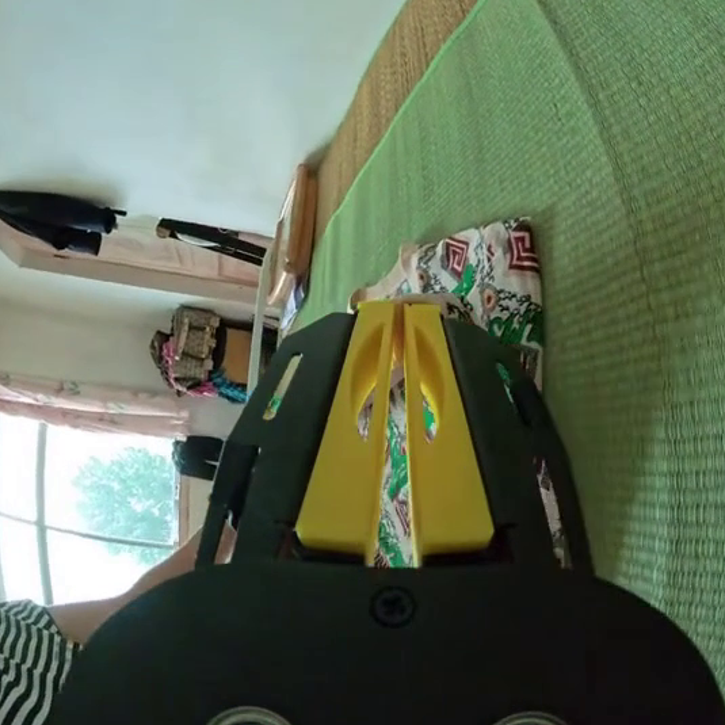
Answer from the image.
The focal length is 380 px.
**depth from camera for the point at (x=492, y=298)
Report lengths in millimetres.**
Looks like 261 mm.

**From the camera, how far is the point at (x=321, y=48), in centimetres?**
It's roughly 61.3 cm from the lens.

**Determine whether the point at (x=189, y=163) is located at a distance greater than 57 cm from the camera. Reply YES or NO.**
YES.

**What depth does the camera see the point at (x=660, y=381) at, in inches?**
Close to 5.5 in.

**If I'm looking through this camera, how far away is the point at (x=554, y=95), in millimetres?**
201 mm, roughly.

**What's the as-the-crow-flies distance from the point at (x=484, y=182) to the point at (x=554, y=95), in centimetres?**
Somewhere around 9.8 cm.

